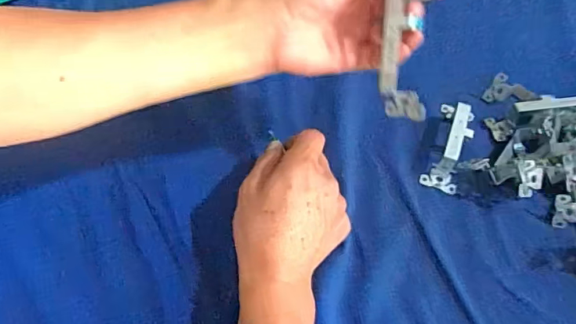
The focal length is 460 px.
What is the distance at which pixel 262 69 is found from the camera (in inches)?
13.27

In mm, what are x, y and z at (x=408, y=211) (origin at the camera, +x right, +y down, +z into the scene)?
(108, 44, 415)

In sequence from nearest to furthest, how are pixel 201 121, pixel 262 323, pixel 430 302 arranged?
1. pixel 262 323
2. pixel 430 302
3. pixel 201 121

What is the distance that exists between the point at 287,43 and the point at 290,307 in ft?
0.60

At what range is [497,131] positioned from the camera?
1.524 feet

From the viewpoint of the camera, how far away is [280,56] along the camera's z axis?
0.33 m

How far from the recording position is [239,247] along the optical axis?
33.8 centimetres

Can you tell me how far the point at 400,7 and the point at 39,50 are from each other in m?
0.24

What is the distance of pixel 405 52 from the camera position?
0.33m

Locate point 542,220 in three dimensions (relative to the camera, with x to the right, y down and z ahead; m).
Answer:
(0.224, 0.051, 0.408)

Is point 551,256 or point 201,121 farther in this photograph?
point 201,121

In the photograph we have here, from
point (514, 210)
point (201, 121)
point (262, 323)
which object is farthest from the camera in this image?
point (201, 121)

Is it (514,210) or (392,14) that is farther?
(514,210)

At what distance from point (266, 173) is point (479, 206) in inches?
7.92

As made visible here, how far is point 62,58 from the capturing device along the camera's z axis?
0.29 metres

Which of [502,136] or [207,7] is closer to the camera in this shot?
[207,7]

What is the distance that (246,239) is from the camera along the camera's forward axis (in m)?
0.34

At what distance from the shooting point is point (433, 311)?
1.213ft

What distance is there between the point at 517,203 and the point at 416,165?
0.306ft

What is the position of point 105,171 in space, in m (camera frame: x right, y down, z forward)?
(-0.173, 0.009, 0.441)

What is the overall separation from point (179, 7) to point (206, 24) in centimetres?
2.2

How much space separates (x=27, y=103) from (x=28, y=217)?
0.550 feet

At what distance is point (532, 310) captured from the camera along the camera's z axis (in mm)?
365
